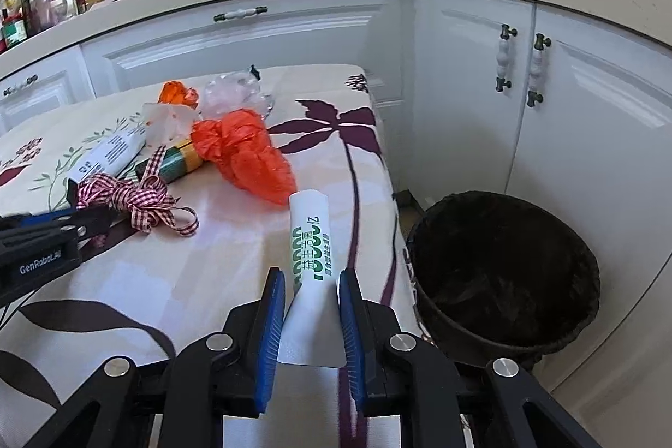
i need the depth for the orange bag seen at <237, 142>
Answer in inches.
7.9 inches
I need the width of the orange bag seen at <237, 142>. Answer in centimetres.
3.9 centimetres
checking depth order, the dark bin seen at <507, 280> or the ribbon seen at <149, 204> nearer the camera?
The ribbon
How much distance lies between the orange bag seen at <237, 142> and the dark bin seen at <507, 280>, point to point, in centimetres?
48.3 centimetres
